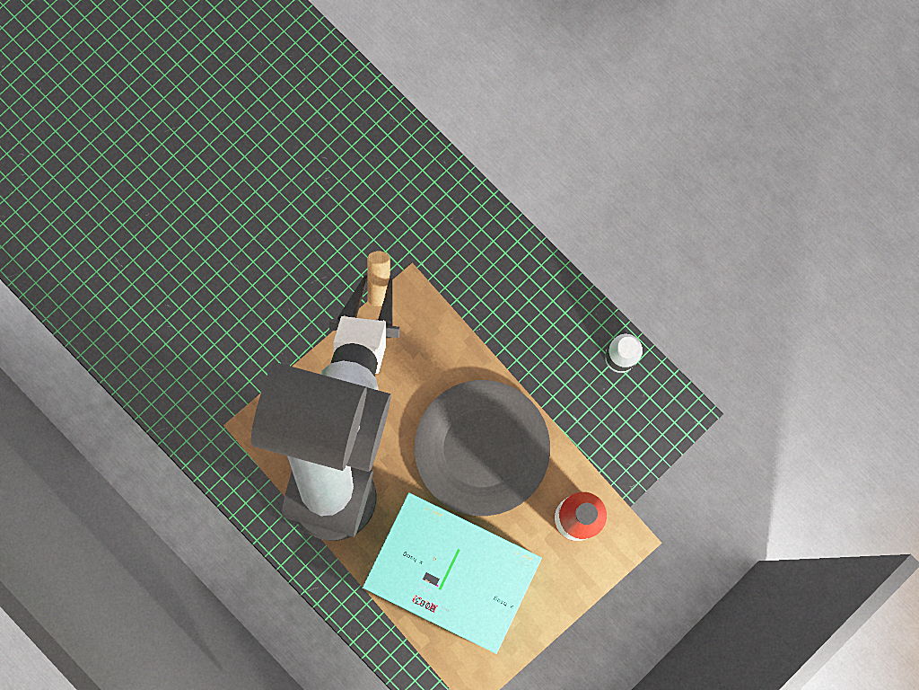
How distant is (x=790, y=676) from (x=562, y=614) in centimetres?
35.5

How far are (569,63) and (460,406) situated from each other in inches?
50.07

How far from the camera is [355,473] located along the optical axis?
86.83 inches

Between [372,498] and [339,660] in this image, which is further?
[339,660]

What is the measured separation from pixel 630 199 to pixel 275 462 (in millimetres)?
1281

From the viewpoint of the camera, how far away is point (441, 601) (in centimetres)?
225.9

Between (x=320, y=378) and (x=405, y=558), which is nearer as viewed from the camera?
(x=320, y=378)

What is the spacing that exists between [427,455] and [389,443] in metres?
0.063

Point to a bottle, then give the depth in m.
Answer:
[580, 517], 2.151 m

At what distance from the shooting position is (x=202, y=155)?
95.31 inches

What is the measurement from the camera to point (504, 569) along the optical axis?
89.22 inches

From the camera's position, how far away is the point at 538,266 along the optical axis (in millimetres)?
2398

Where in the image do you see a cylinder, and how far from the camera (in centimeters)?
(378, 277), 210.5 centimeters

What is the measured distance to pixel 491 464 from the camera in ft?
7.704

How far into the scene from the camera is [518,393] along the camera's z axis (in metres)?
2.351

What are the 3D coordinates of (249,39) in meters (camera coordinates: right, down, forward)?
(-0.331, -0.479, 2.448)

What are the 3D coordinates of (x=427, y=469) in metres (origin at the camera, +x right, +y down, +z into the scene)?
(-0.048, 0.186, 2.336)

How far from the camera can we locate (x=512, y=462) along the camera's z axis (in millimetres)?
2349

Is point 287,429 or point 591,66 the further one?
point 591,66
